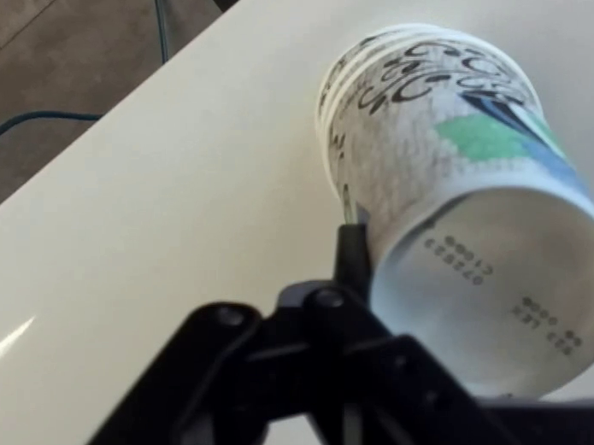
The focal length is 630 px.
Input: what depth is the surface at x=533, y=131 at
Output: 6.3 inches
Input: What is the distance between the camera and the surface at x=514, y=225?
Output: 5.5 inches
Input: Looking at this photo, what's the depth of the surface at x=382, y=265?
Output: 5.5 inches
Input: Tell me how far into the scene the surface at x=224, y=50 sits, measured from the camera.
Output: 11.3 inches
Input: Farther one, the surface at x=519, y=211 or the surface at x=371, y=331?
Output: The surface at x=519, y=211
Input: How far back from the lens is the surface at x=236, y=21?
Output: 11.1 inches
Input: How long would a straight line from the surface at x=533, y=131 to the surface at x=236, y=21 be?
Output: 6.6 inches
Input: how far apart the surface at x=224, y=50 and the surface at x=382, y=265
Output: 7.1 inches
